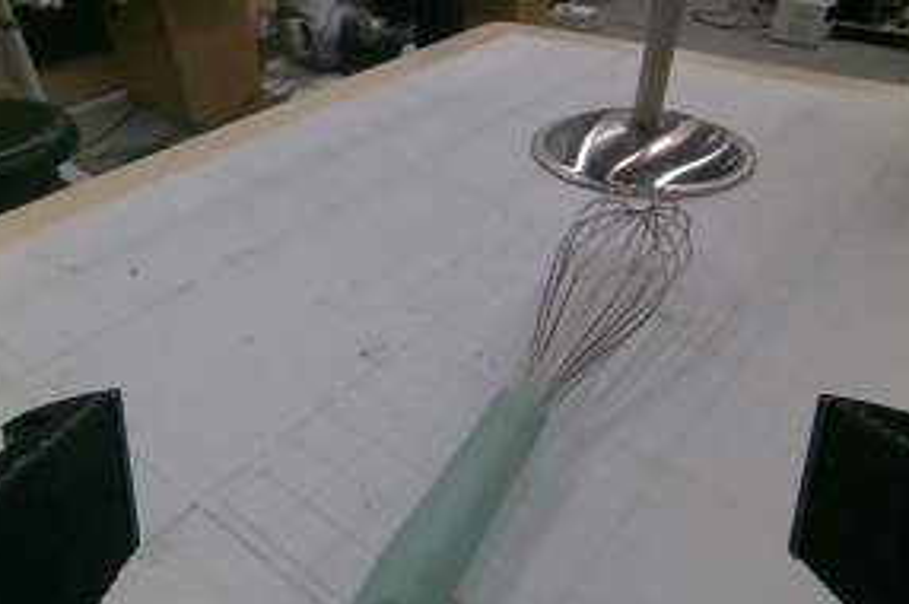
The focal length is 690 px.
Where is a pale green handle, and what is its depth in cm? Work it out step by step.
Position in the image: (414, 576)
Opposite edges: (397, 530), (460, 574)
Apparent span = √((460 − 397)² + (574 − 530)²) = 77 px
Physical span ≈ 2.4 cm
Distance from the camera = focal length × physical span / apparent span = 690 × 2.4 / 77 = 21.5 cm
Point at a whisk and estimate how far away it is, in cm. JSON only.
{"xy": [624, 252], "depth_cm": 38.3}
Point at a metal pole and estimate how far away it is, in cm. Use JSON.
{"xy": [662, 39], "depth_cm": 43.2}
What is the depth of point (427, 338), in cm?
33.0
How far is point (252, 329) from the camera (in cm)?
34.1
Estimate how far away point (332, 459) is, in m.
0.27
